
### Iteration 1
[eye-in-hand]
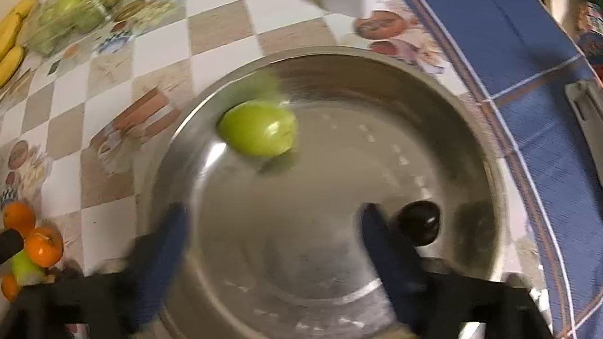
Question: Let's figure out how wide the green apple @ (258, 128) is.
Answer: 2.2 in.


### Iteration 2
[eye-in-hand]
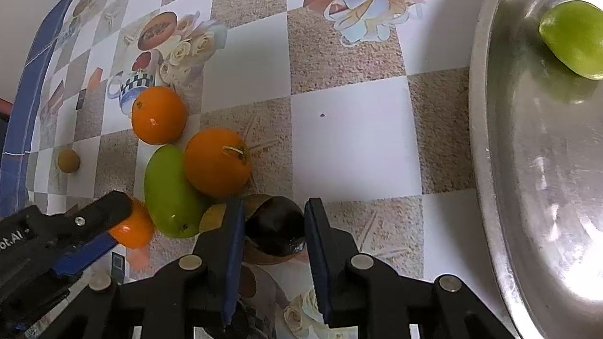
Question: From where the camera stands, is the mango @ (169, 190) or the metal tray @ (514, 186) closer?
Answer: The metal tray.

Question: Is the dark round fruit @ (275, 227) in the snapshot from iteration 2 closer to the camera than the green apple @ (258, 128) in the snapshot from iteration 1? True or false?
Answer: True.

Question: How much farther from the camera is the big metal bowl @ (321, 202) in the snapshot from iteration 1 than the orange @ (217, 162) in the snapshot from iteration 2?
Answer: 1.9 in.

